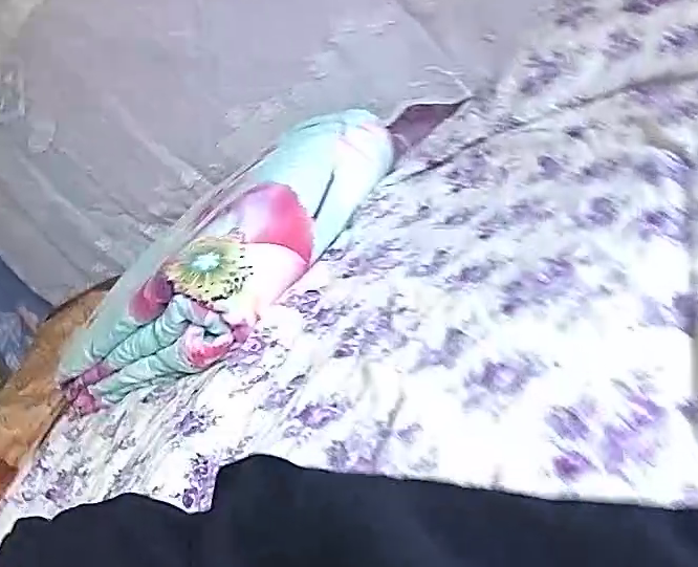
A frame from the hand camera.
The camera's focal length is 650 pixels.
Compare the depth of point (180, 56) and point (74, 226); which is closer to the camera?
Point (180, 56)
For this image, determine the depth of point (307, 13). Answer in cm. A rough figure will do.
86 centimeters
please estimate depth for point (307, 7)
Answer in cm. A rough figure will do.
86 centimeters
